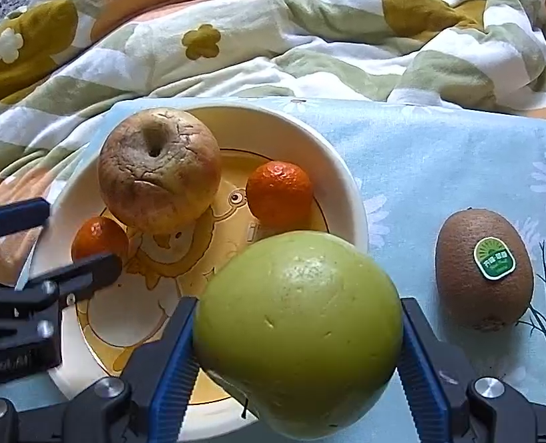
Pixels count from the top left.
Question: Can you tell me whether the point at <303, 432> or the point at <490, 229> is closer to the camera?
Answer: point at <303, 432>

Question: Depth of the point at <79, 174> from the viewer? Report lengths in cm. Number only.
Answer: 25.3

Question: What distance separates the point at <287, 157> from the camera? Report lengths in cm. Number only.
Answer: 24.1

Question: Give me the depth of the point at <404, 256>. Report lengths in cm. Number only.
Answer: 21.7

Question: In this image, is the point at <278, 54> over 90 cm away from the camera?
Answer: nope

Question: Depth reading at the point at <475, 220>? Report lengths in cm. Number only.
Answer: 18.3

Question: How far off is the point at <303, 432> from the point at <404, 256>? Report lengths in cm. Number only.
Answer: 14.4

